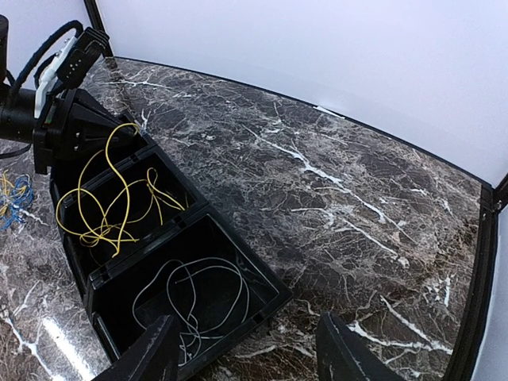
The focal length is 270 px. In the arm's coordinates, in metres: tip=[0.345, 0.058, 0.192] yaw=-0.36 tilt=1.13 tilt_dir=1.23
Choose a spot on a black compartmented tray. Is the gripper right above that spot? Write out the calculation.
Black compartmented tray: at (202, 237)
Where the gripper would land: (256, 360)
Gap right in the image ≈ -0.053 m
Gap up in the image ≈ 0.117 m
Image right, in the arm's axes = (cos(yaw), sin(yaw)) = (cos(-0.36), sin(-0.36)) = (0.936, -0.352)
Image up, in the arm's axes = (-sin(yaw), cos(yaw)) = (0.352, 0.936)
Move = gap right × image right + gap up × image up = -0.053 × (0.936, -0.352) + 0.117 × (0.352, 0.936) = (-0.008, 0.128) m
New position = tip + move = (0.345, 0.058) + (-0.008, 0.128) = (0.337, 0.186) m
Length of the move = √((-0.008)² + 0.128²) = 0.128 m
Lined up (within 0.02 m)? 0.128 ≥ 0.02, so no
